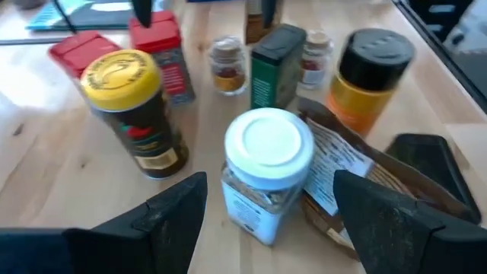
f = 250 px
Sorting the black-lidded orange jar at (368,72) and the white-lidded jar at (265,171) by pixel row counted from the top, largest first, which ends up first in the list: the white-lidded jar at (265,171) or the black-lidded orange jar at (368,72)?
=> the white-lidded jar
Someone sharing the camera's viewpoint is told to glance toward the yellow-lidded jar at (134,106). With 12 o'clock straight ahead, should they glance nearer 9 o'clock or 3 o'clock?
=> 9 o'clock
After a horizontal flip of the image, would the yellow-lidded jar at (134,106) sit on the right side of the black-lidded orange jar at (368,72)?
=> yes
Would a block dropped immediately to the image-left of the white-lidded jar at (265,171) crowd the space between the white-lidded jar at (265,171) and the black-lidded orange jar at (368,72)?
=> no
